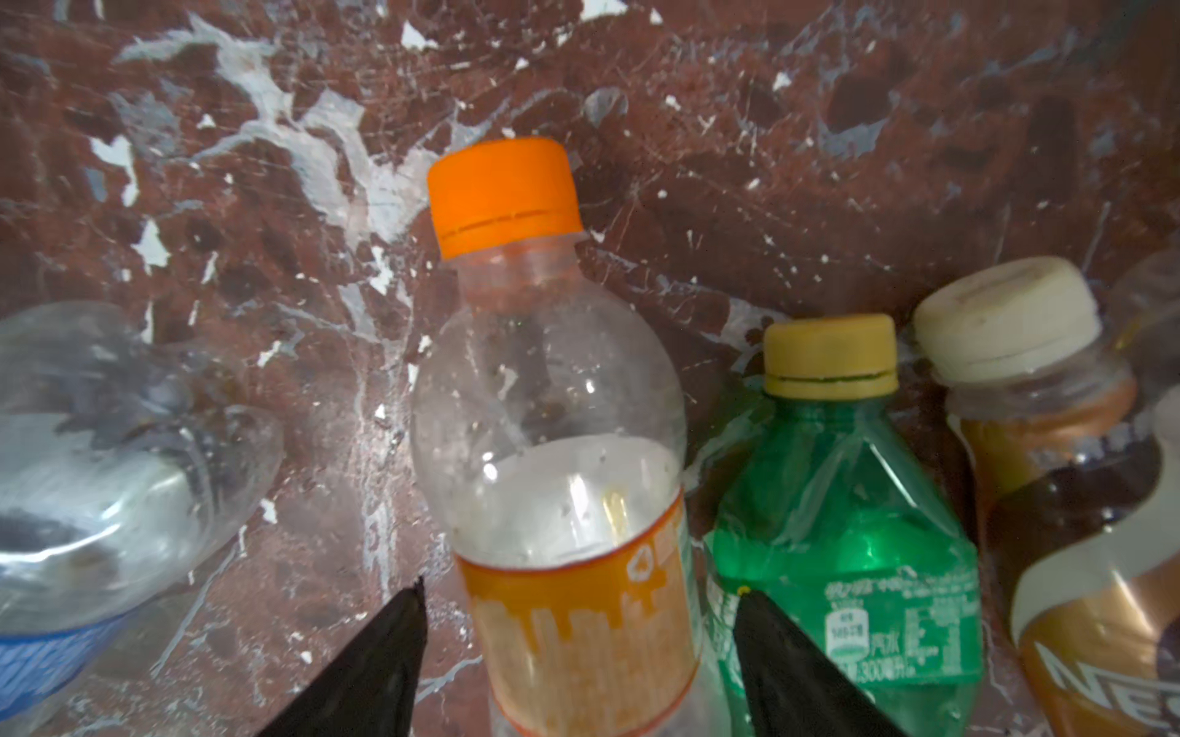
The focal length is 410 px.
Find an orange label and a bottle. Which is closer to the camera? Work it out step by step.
Orange label: pixel (587, 627), depth ≈ 8.2 cm
Bottle: pixel (837, 533), depth ≈ 10.6 cm
Compare the depths: 8.2 < 10.6
Closer to the camera: orange label
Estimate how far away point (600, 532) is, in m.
0.081
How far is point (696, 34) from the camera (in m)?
0.109
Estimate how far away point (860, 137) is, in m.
0.115
